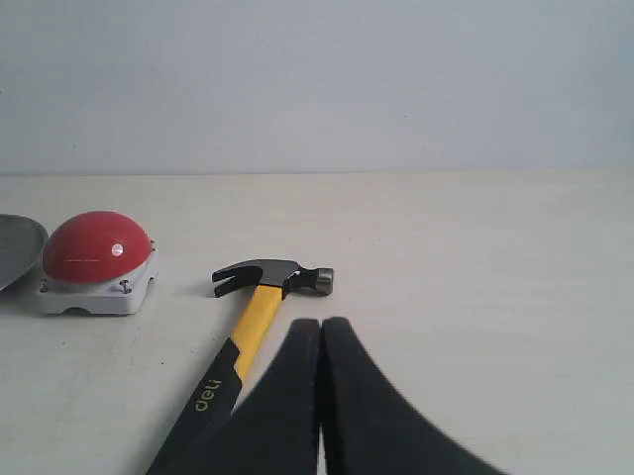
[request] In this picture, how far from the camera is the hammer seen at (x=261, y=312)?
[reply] 15.9in.
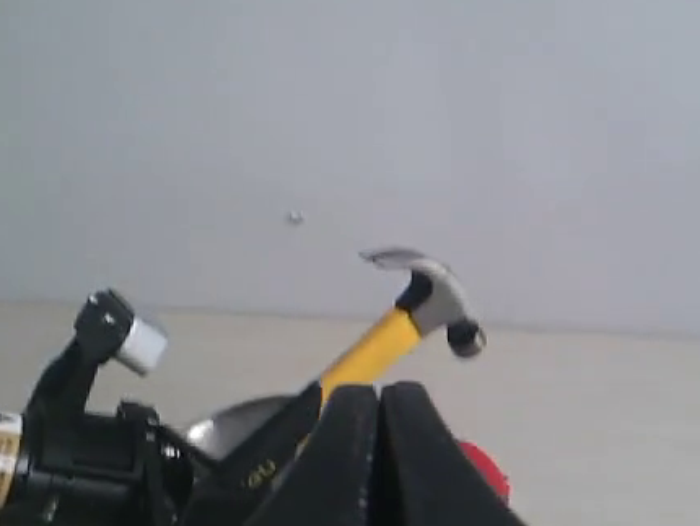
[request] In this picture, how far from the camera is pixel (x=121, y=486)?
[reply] 15.7in.
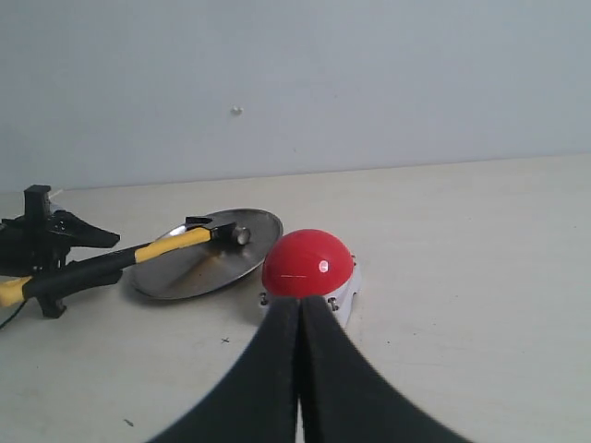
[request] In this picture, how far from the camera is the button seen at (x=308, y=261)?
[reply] 15.8in.
